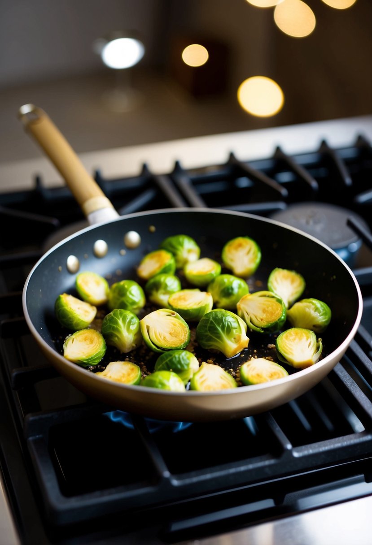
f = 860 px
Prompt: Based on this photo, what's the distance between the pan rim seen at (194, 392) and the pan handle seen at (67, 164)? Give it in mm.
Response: 328

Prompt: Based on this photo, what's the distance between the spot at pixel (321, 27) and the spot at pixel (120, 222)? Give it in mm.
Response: 409

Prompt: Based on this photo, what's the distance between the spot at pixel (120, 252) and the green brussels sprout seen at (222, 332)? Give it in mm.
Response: 190

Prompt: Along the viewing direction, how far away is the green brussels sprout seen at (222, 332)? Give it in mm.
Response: 679

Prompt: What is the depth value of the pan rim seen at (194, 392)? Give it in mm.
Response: 589

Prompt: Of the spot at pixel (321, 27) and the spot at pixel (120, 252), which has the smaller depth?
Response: spot at pixel (120, 252)

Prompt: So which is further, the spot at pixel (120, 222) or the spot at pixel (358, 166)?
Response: spot at pixel (358, 166)

